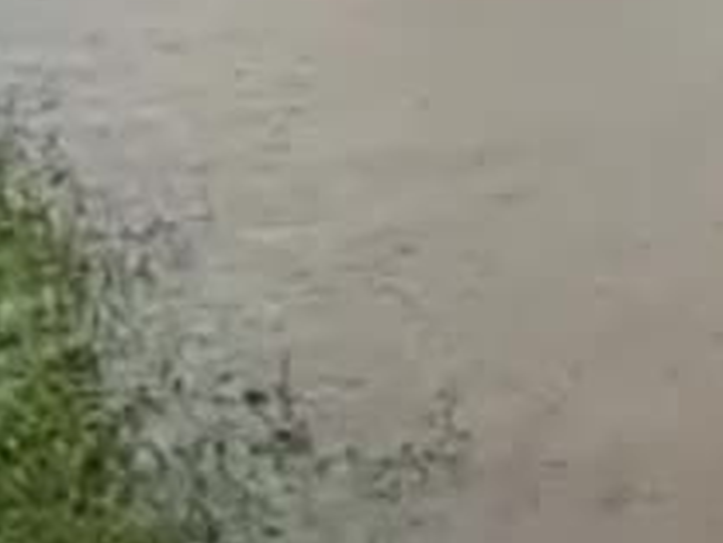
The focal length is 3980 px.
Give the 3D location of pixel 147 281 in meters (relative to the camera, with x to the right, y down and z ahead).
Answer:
(-0.51, 0.02, 9.48)

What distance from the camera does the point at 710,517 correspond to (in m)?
6.89

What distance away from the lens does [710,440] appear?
7.45 meters

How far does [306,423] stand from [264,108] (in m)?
4.99

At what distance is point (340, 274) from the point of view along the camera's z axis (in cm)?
949

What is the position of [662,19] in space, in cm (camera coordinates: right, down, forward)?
(109, -92, 1440)

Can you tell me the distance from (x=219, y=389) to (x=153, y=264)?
1659 millimetres

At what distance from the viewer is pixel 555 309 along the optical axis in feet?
29.0

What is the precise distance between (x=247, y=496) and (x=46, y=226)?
9.69ft

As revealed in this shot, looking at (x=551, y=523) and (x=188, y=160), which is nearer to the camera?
(x=551, y=523)

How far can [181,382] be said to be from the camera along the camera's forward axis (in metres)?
8.19

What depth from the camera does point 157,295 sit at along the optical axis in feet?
30.6

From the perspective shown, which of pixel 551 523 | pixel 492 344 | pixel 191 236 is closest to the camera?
pixel 551 523

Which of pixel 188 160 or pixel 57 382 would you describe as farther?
pixel 188 160

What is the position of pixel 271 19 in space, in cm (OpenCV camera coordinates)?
(-35, -99, 1566)

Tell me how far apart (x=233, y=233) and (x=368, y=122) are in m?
1.97

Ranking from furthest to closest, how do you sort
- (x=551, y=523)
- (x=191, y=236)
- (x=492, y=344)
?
(x=191, y=236), (x=492, y=344), (x=551, y=523)

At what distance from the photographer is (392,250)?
9.82 meters

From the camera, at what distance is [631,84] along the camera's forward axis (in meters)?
12.6

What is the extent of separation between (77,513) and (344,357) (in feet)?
5.34

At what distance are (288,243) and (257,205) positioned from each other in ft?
2.26

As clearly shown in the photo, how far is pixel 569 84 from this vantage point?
41.6ft
